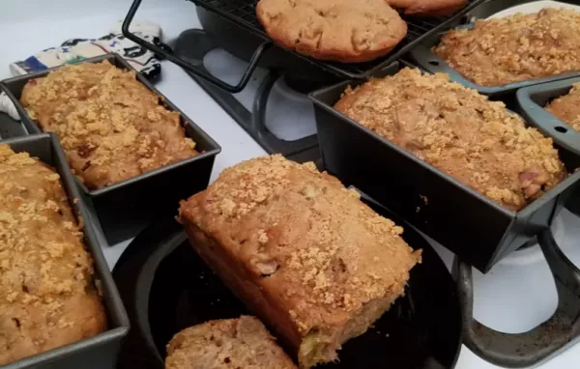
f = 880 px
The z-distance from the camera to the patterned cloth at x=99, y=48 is 99.9 centimetres.
